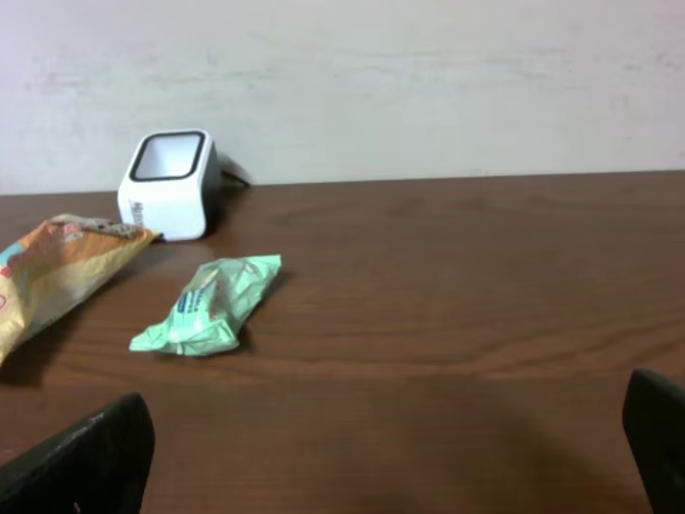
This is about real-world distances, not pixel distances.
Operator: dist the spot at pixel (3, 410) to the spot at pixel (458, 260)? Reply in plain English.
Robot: They're about 14.5 inches apart.
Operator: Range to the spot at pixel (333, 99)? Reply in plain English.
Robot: Estimated at 21.9 inches.
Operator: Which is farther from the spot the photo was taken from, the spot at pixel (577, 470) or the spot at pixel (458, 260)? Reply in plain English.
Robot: It would be the spot at pixel (458, 260).
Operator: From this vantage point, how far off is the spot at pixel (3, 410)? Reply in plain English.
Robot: I'd say 12.9 inches.
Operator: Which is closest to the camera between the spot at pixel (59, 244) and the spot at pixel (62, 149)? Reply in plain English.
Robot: The spot at pixel (59, 244).
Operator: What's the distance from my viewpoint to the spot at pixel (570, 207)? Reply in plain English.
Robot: 19.6 inches from the camera.
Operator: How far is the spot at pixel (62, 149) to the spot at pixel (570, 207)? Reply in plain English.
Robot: Somewhere around 25.1 inches.
